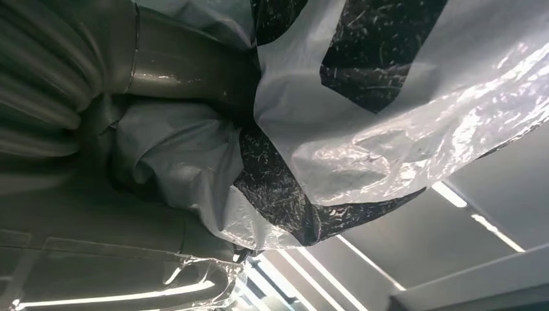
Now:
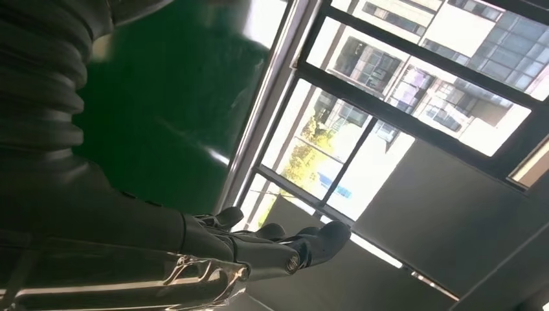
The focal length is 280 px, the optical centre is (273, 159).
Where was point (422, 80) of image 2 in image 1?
out of view
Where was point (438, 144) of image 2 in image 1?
out of view
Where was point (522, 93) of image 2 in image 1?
out of view
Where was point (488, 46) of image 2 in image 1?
out of view
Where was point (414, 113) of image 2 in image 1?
out of view
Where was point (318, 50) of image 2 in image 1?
out of view
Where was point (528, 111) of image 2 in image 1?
out of view
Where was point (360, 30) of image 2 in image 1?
out of view
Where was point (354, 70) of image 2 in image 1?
out of view
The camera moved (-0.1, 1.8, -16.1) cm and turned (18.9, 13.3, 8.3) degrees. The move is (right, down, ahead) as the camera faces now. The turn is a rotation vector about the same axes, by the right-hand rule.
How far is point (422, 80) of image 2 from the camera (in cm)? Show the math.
In image 1: out of view, so can't triangulate
Depth by eye ≈ 267.7 cm
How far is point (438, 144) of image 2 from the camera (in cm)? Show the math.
In image 1: out of view, so can't triangulate
Depth by eye ≈ 265.1 cm
